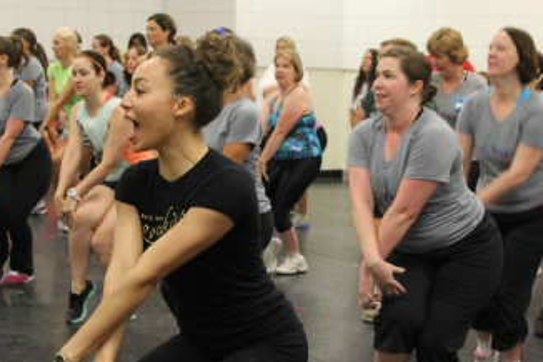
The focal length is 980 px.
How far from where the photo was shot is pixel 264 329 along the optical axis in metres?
2.69

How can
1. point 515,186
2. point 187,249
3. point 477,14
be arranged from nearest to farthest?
point 187,249 < point 515,186 < point 477,14

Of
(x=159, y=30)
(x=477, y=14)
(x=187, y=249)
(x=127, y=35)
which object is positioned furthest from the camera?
(x=127, y=35)

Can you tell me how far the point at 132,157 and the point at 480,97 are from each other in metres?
1.89

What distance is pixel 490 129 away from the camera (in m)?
4.38

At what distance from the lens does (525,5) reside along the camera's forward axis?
1048 cm

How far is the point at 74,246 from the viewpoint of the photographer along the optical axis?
5641mm

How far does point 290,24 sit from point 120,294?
1053cm

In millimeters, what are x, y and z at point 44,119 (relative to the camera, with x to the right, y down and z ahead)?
(-1727, -467, 7639)

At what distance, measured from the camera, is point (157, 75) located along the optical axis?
266cm

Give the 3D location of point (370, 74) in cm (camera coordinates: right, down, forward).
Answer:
(94, -102, 931)

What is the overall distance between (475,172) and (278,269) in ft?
5.37

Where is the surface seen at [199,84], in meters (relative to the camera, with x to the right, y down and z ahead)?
(-0.20, -0.26, 2.70)

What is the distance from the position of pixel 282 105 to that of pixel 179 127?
455 centimetres

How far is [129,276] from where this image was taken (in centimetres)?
251

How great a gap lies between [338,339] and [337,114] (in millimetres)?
7987

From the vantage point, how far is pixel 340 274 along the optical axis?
7287 mm

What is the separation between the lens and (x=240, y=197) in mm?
2561

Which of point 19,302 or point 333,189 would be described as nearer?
point 19,302

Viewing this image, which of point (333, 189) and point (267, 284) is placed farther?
point (333, 189)

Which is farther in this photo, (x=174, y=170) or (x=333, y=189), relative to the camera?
(x=333, y=189)

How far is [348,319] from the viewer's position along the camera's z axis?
5.96 metres

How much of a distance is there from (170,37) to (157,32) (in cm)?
13
